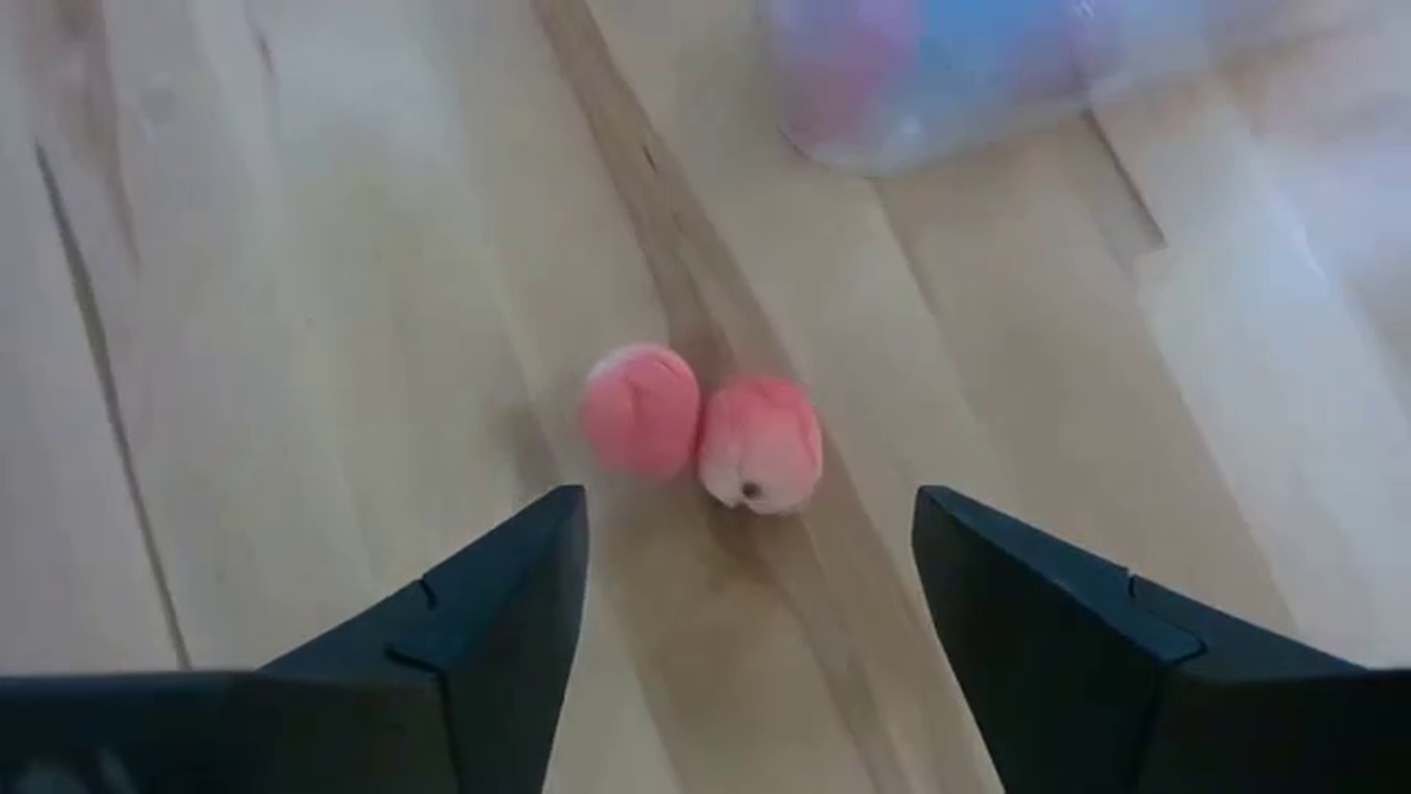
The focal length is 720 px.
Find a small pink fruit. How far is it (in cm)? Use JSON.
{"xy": [761, 440], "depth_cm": 13.4}
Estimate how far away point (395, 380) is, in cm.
15.6
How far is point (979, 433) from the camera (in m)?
0.155
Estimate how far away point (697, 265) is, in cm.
16.0
